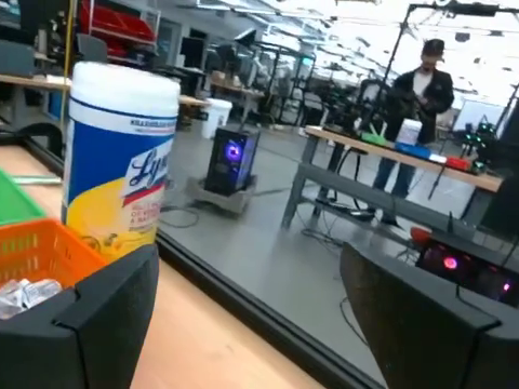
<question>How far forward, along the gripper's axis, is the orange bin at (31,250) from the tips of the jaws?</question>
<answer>17.3 centimeters</answer>
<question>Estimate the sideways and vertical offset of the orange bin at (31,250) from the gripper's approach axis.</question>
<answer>left: 17.1 centimeters / down: 9.5 centimeters</answer>
